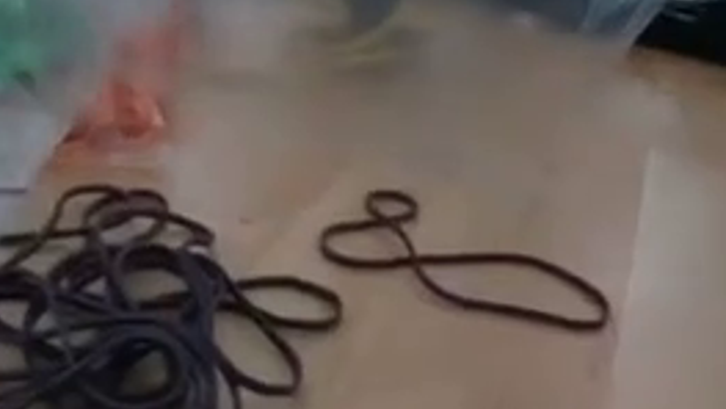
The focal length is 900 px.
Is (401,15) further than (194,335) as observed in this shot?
Yes

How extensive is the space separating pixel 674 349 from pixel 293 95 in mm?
240

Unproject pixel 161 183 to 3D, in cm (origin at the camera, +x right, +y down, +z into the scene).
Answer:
(-7.6, -0.7, 37.0)

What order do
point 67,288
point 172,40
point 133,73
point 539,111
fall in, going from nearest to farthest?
point 67,288 → point 133,73 → point 172,40 → point 539,111

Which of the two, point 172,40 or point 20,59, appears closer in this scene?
point 20,59

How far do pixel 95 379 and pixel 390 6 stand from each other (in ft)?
1.035

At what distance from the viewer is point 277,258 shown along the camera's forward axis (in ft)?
1.088

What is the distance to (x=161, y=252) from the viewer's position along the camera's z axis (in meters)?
0.316

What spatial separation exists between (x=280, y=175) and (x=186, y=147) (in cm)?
4.2

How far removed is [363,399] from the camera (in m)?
0.267

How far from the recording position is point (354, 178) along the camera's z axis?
0.394 metres

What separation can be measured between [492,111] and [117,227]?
0.216 m

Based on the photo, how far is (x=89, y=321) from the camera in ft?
0.891

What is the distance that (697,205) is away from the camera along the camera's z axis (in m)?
0.407

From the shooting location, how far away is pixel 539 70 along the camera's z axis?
1.787 ft

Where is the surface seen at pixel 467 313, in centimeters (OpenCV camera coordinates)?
(3.7, 3.8, 31.3)

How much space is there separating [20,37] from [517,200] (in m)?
0.205

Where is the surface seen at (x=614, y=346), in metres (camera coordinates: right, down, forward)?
(0.088, 0.049, 0.301)

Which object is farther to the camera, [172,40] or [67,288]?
[172,40]

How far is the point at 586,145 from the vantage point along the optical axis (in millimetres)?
456

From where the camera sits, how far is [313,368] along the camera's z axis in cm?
27.8

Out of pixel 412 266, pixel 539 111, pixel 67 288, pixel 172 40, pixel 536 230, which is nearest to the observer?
pixel 67 288

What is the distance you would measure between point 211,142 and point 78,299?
0.137m
